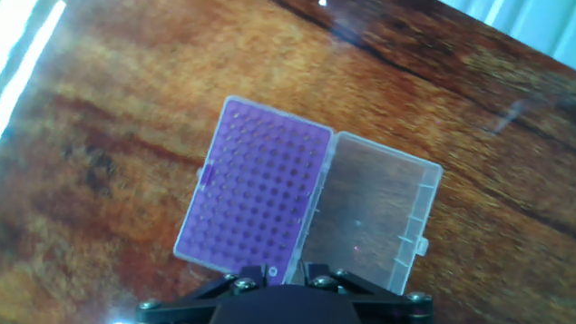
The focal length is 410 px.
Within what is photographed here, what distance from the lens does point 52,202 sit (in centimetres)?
33.7

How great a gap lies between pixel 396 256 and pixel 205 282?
0.15 meters

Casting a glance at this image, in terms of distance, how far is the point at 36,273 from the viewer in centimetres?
33.5

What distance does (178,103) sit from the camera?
0.34m

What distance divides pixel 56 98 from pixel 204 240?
18.0cm

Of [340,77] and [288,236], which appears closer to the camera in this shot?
[288,236]

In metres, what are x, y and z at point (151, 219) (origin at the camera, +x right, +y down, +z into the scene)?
(-0.109, 0.046, 0.332)

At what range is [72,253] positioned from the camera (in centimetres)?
33.4

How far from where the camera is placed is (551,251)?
31.2 centimetres

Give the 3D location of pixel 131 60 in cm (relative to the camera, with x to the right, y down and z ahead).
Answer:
(-12.8, -8.4, 33.9)

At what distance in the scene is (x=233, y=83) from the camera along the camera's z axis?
0.33m

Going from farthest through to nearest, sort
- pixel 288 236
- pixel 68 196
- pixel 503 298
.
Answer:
1. pixel 68 196
2. pixel 503 298
3. pixel 288 236

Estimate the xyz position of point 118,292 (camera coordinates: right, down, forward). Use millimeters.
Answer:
(-135, 104, 330)

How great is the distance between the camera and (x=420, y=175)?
0.32 metres

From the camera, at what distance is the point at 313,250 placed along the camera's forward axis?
1.052ft

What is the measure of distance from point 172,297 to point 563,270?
0.30 meters

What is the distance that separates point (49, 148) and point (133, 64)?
97mm

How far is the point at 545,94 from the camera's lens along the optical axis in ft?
1.04

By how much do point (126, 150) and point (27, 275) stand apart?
0.422 ft

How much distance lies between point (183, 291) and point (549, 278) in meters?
0.28

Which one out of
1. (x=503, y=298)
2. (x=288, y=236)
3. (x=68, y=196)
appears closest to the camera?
(x=288, y=236)

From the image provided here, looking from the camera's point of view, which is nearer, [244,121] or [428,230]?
[244,121]

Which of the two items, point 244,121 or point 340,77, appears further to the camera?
point 340,77
